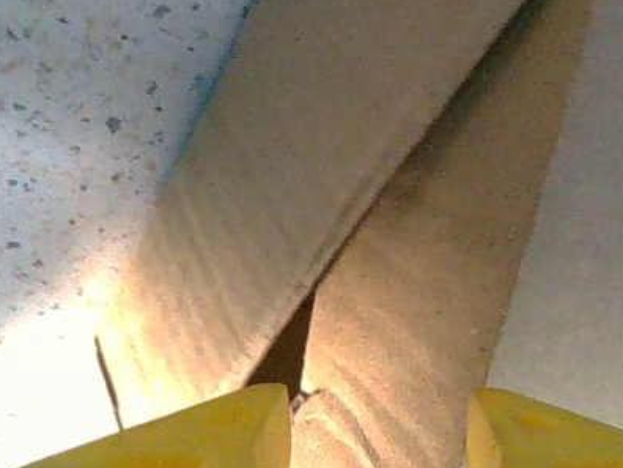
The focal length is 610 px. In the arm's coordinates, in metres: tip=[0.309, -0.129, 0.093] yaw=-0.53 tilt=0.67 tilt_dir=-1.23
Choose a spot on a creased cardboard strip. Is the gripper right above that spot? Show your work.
Creased cardboard strip: at (401, 339)
Where the gripper would land: (271, 241)
Offset right in the image ≈ 0.013 m
Offset up in the image ≈ -0.010 m
Image right, in the arm's axes = (cos(yaw), sin(yaw)) = (cos(-0.53), sin(-0.53)) = (0.863, -0.506)
Image up, in the arm's axes = (-sin(yaw), cos(yaw)) = (0.506, 0.863)
Move = offset right · image right + offset up · image up = 0.013 · (0.863, -0.506) + (-0.010) · (0.506, 0.863) = (0.006, -0.015) m
New position = tip + move = (0.309, -0.129) + (0.006, -0.015) = (0.315, -0.144) m
Distance to move = √(0.006² + (-0.015)²) = 0.016 m
Lined up (within 0.02 m)? 0.016 < 0.02, so yes
